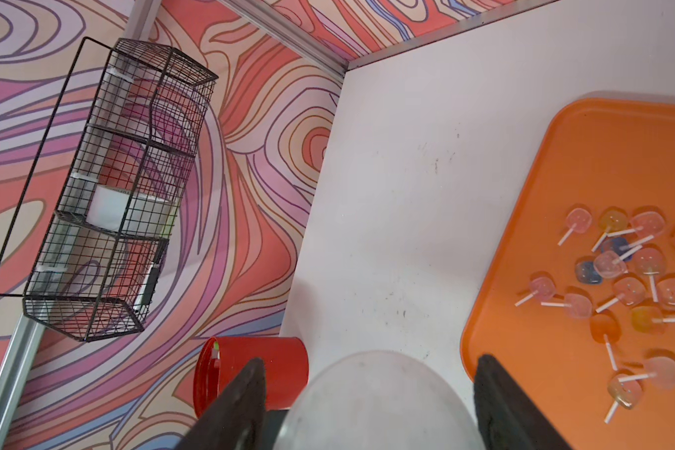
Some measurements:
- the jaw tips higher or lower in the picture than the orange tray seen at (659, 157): Lower.
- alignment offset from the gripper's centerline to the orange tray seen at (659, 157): 263mm to the right, then 27mm down.
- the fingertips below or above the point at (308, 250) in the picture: Below.
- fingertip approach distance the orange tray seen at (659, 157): 224mm.
